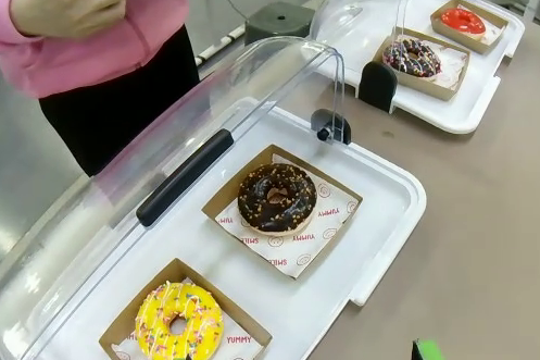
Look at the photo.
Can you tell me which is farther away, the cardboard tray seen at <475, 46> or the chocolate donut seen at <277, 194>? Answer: The cardboard tray is more distant.
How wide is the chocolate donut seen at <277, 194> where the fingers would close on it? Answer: Around 9 centimetres, I'd say.
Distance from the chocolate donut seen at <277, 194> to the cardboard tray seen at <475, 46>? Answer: That's roughly 49 centimetres.
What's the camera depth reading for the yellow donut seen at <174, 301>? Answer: It's about 39 centimetres away.
